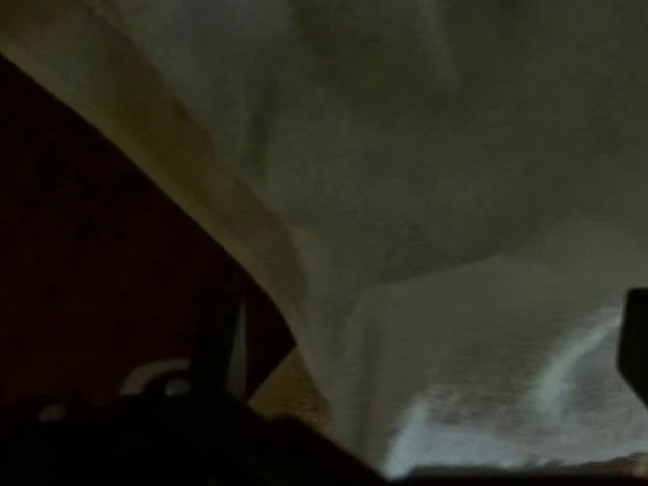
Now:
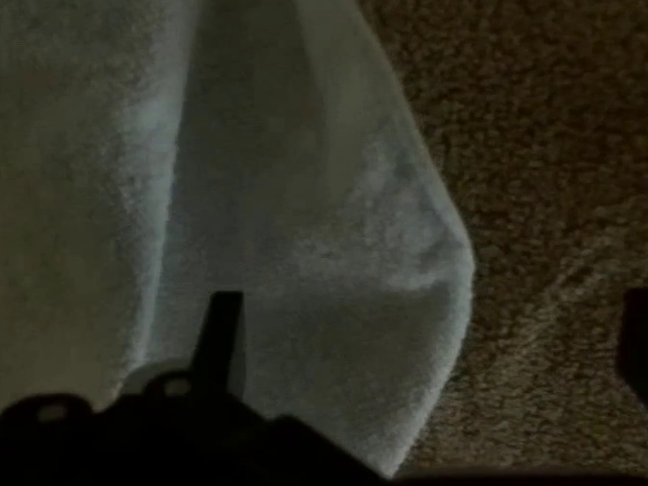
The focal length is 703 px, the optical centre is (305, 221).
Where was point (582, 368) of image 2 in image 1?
out of view
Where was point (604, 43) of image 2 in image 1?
out of view
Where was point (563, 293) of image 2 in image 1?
out of view
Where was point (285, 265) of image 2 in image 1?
out of view
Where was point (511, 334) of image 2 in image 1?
out of view
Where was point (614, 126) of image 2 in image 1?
out of view
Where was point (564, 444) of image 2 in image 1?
out of view
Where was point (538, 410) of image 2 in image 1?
out of view
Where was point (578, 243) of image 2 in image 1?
out of view
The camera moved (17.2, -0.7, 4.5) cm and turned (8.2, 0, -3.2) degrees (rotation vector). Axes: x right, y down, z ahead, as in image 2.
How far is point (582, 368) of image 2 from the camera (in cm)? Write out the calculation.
Same point in image 1: out of view, so can't triangulate
Depth by eye: about 21.5 cm
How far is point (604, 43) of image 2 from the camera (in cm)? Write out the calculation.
Same point in image 1: out of view, so can't triangulate
Depth by eye: about 18.7 cm
